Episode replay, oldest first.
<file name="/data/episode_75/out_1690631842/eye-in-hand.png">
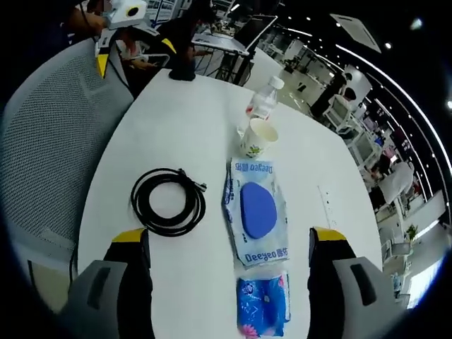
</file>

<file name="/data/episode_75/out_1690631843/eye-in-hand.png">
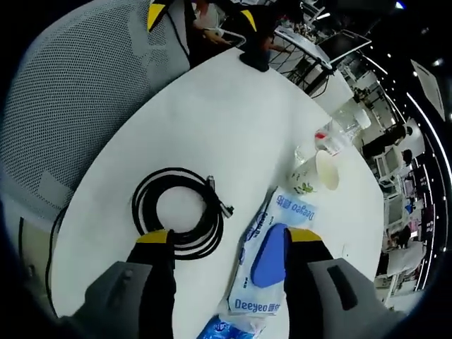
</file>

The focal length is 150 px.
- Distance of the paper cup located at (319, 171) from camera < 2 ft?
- Yes.
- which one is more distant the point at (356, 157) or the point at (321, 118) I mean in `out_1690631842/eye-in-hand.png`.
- the point at (321, 118)
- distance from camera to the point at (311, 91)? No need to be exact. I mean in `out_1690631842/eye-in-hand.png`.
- Roughly 12 ft from the viewpoint.
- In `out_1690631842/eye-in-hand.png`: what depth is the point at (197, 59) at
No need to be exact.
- I'd estimate 5 ft.
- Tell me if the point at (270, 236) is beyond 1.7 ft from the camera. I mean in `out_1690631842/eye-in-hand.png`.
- No.
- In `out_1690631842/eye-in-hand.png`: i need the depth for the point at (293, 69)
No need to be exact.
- 14 ft from the camera.
